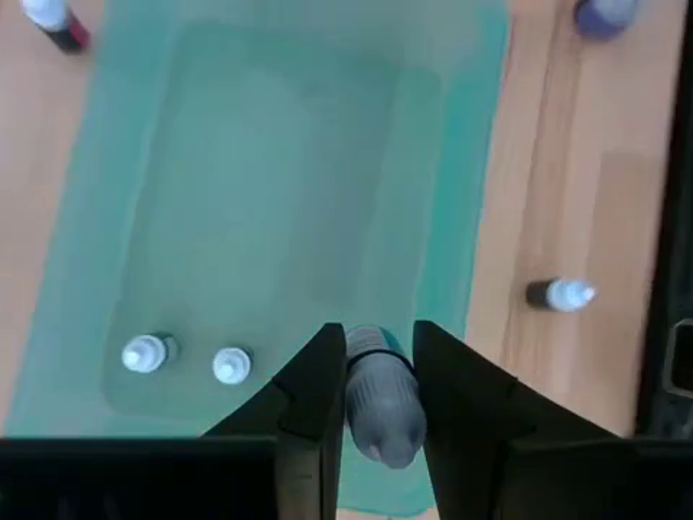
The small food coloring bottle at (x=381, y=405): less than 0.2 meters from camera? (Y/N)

Y

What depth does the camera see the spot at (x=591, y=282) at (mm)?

289 millimeters

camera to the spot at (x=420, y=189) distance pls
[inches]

11.1 inches

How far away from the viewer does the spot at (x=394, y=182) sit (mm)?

280 millimeters

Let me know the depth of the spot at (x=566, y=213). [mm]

292 millimeters

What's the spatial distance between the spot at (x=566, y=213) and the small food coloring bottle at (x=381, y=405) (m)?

0.252 meters

